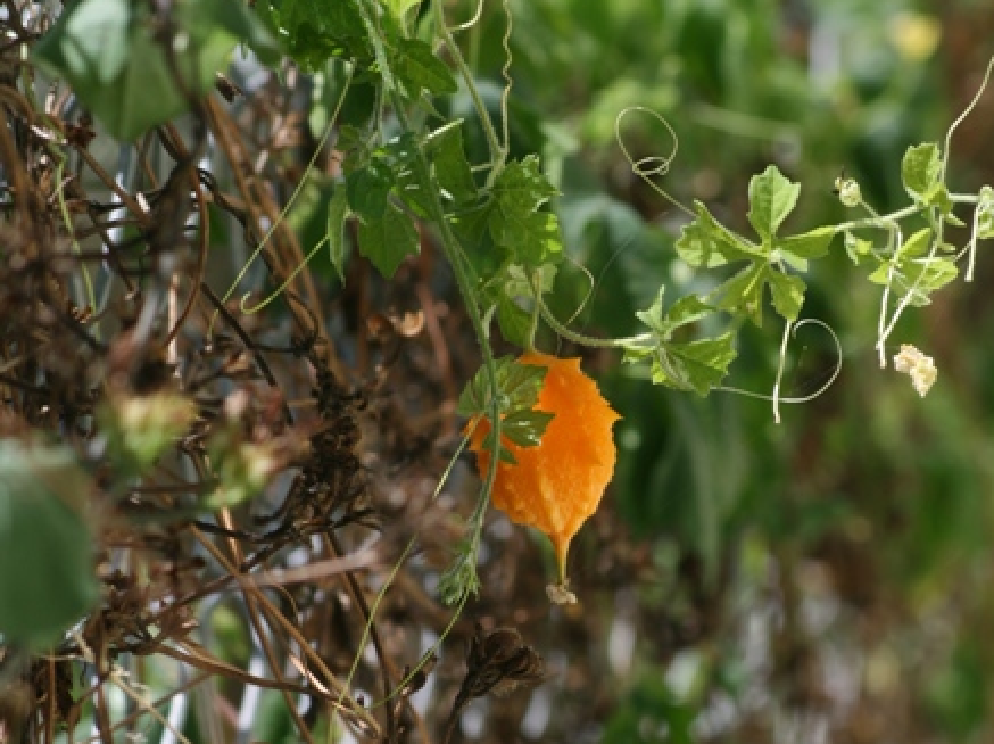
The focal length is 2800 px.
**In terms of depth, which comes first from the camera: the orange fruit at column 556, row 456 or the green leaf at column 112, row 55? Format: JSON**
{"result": "green leaf"}

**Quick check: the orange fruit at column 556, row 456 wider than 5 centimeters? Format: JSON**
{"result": false}

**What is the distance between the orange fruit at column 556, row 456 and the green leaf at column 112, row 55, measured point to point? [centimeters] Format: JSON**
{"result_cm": 16.2}

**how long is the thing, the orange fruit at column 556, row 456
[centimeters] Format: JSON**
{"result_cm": 5.3}

